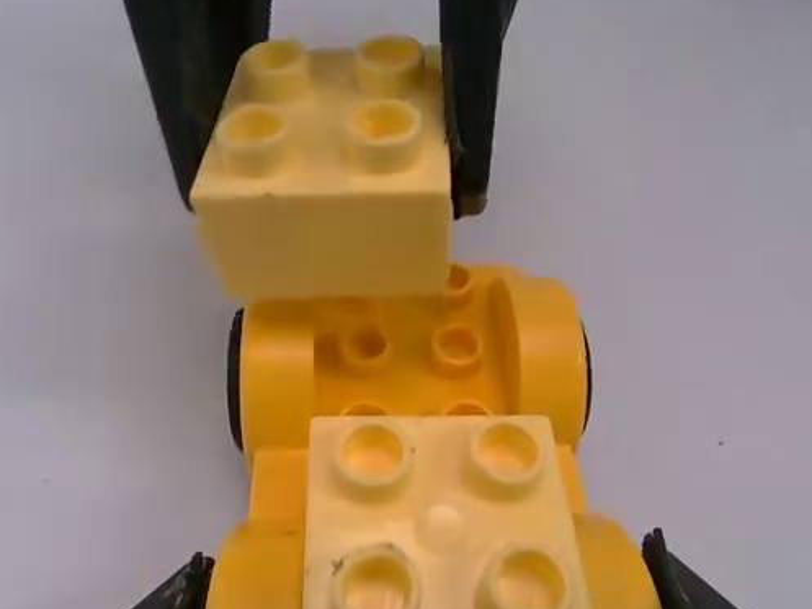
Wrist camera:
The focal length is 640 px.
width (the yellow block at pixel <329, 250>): 0.032 metres
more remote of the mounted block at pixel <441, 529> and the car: the car
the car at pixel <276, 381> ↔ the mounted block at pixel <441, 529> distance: 0.037 metres
